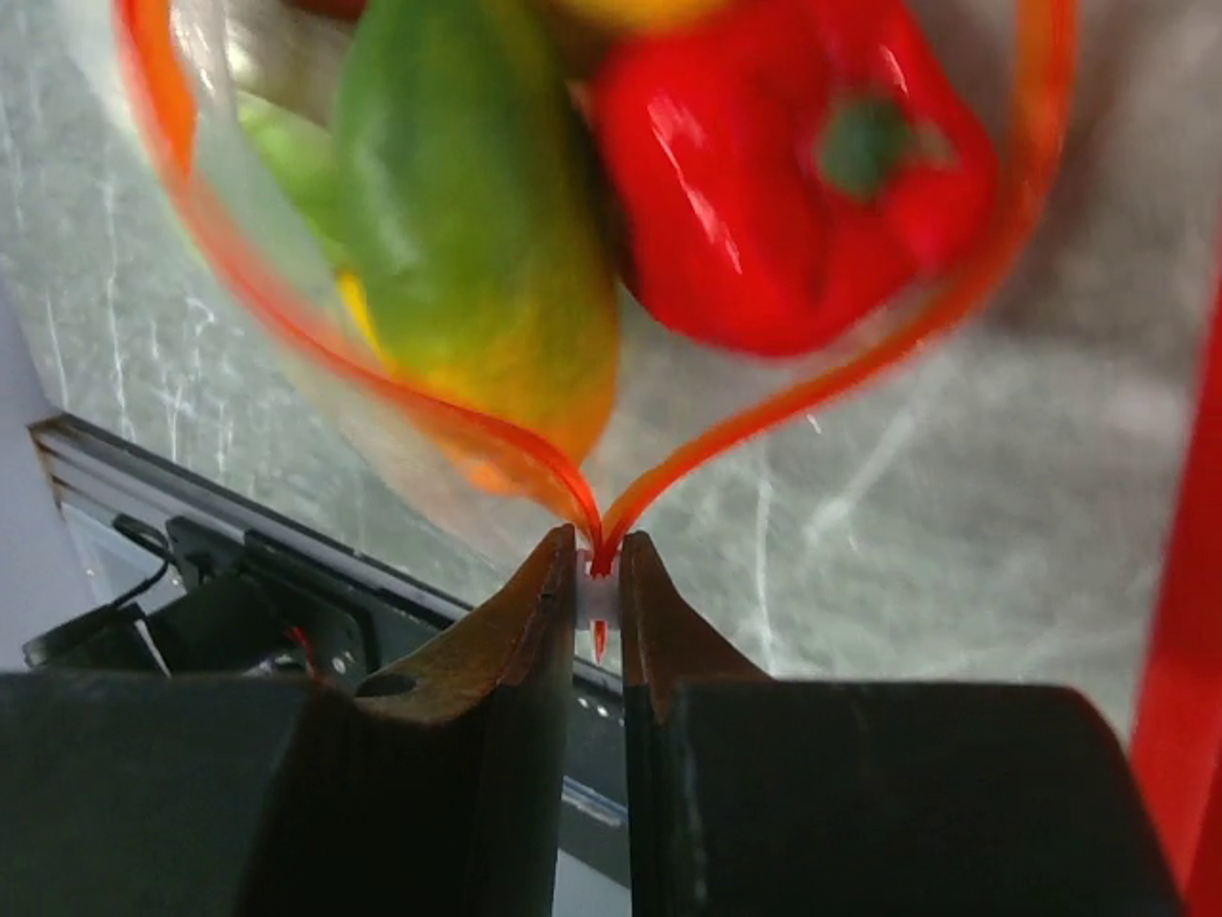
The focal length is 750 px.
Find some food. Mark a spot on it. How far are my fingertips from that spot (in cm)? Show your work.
Where the fingertips would meet: pixel (599, 548), depth ≈ 14.9 cm
Food: pixel (799, 163), depth ≈ 15.6 cm
Forward = object depth − fingertip depth = 15.6 − 14.9 = 0.7 cm
Right of the fingertips ≈ 4.1 cm
Down from the fingertips ≈ -7.9 cm
Distance = √(forward² + right² + down²) = √(0.7² + 4.1² + (-7.9)²) = 8.9 cm
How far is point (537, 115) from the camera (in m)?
0.170
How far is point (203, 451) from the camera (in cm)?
47.4
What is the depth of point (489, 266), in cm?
17.4
